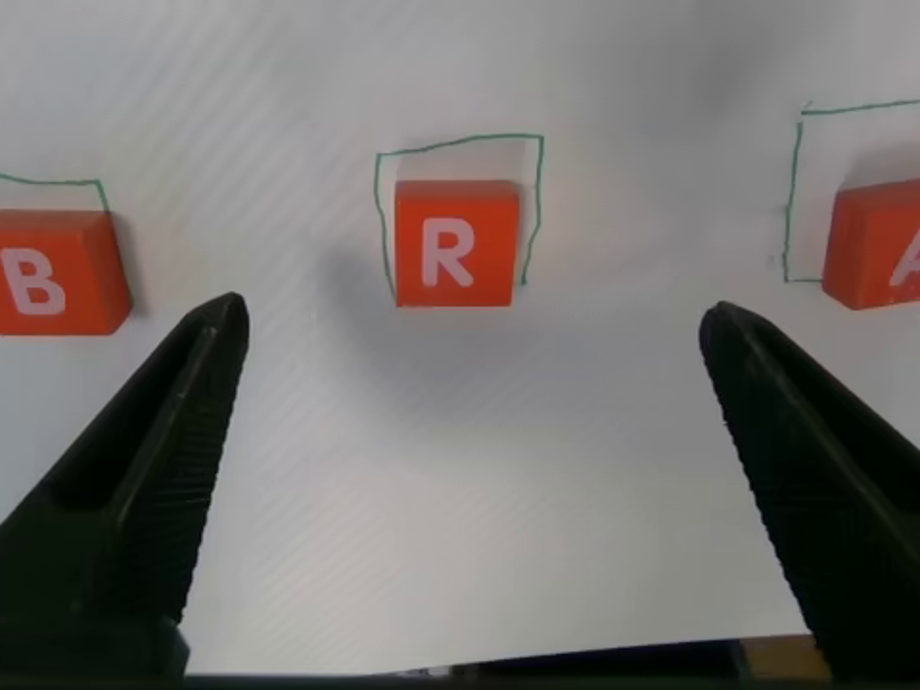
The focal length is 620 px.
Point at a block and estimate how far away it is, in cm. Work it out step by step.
Location: (907, 223)
Endpoints: (898, 183), (916, 299)
Size in pixels = √((916 - 898)² + (299 - 183)²) = 117 px
Real size ≈ 3.1 cm
Distance = focal length × real size / size in pixels = 620 × 3.1 / 117 = 16.4 cm
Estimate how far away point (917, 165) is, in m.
0.16
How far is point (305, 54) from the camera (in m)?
0.14
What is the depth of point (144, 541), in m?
0.08
